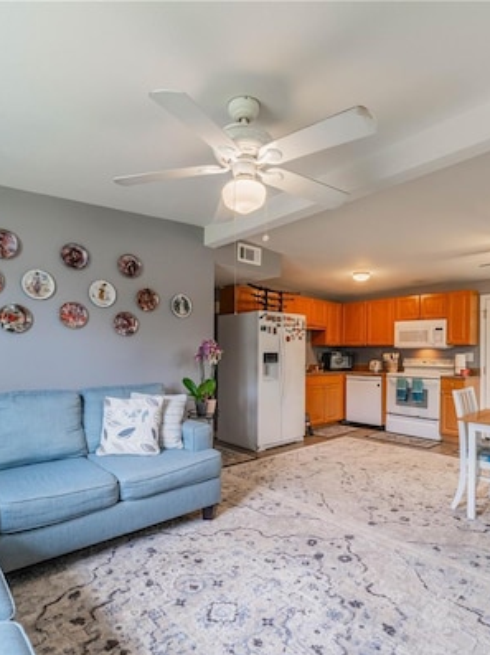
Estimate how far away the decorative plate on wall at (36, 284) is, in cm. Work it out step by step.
Opposite edges: (20, 284), (56, 284)
Real span ≈ 27.0 cm
Apparent span = 56 - 20 = 36 px
Focal length ≈ 370 px
Distance = focal length · real span / apparent span = 370 · 27.0 / 36 = 277.5 cm
